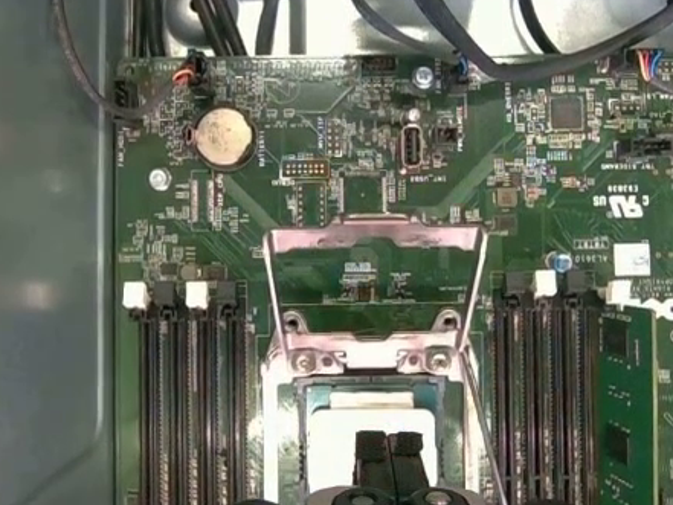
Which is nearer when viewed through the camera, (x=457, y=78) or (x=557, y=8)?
(x=457, y=78)

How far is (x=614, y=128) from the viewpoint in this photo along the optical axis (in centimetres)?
21.3

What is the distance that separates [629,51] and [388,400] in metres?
0.14

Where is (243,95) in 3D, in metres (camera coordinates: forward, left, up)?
(0.216, 0.033, 0.056)

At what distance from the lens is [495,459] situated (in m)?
0.21

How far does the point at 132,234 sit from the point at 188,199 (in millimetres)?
24

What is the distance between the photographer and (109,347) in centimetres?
21.3

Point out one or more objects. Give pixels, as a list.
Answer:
- cpu cover (376, 231)

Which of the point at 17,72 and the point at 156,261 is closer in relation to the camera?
the point at 17,72

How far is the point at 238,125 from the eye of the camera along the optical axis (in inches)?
8.26

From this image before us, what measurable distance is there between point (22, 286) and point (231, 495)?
0.340ft

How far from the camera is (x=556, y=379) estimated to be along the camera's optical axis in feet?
0.69

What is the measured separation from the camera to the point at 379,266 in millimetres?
215

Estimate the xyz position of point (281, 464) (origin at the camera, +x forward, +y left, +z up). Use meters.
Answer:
(0.215, 0.019, -0.074)

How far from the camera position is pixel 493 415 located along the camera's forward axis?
21.4 centimetres

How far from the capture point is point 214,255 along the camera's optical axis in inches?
8.52

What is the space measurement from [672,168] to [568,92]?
1.83 inches

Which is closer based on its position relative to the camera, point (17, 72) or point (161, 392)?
point (17, 72)
